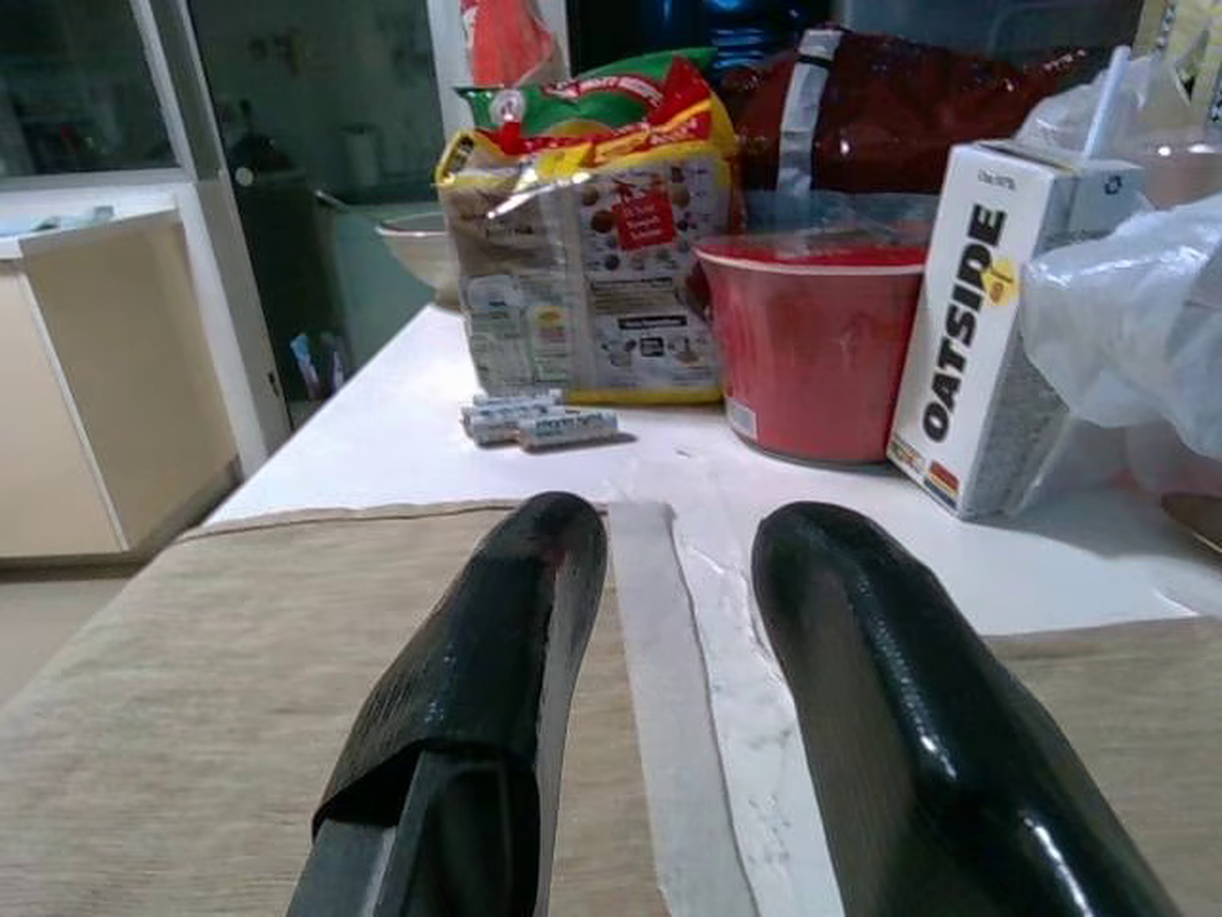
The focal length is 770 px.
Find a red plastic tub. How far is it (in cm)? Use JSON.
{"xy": [812, 306], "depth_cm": 29.8}
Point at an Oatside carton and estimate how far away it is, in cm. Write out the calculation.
Location: (978, 409)
Edge pixels: (967, 516), (1050, 151)
Span in the image = √((1050 − 967)² + (516 − 151)²) = 374 px
True span ≈ 12.5 cm
Distance from the camera = focal length × true span / span in the image = 770 × 12.5 / 374 = 25.7 cm
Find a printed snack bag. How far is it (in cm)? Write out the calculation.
Location: (575, 230)
Edge pixels: (455, 245), (729, 228)
Span in the image = √((729 − 455)² + (245 − 228)²) = 275 px
True span ≈ 14.2 cm
Distance from the camera = focal length × true span / span in the image = 770 × 14.2 / 275 = 39.8 cm
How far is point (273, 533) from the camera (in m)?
0.296
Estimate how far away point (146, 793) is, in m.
0.179
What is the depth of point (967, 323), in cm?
26.2
